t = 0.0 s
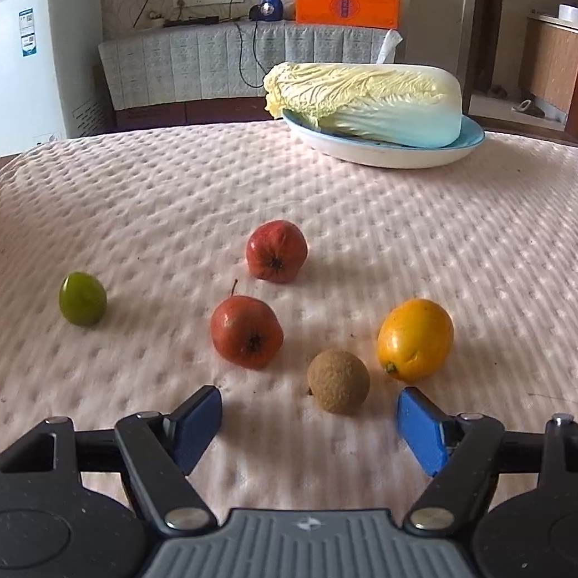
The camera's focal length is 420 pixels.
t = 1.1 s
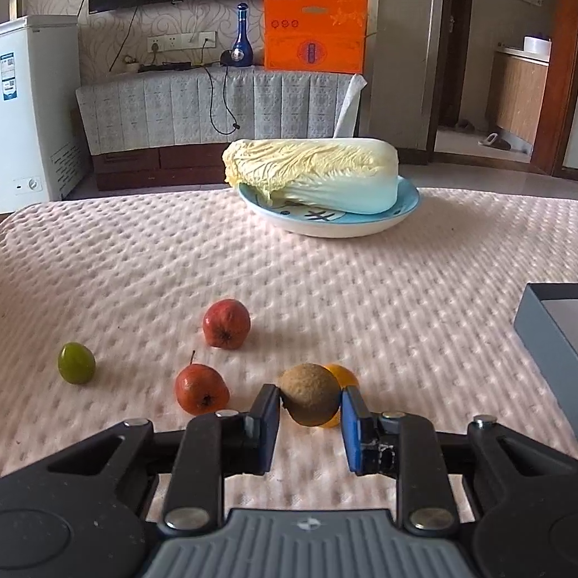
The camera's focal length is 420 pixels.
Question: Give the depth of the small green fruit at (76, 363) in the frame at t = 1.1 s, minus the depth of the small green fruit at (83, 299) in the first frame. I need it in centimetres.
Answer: 4.9

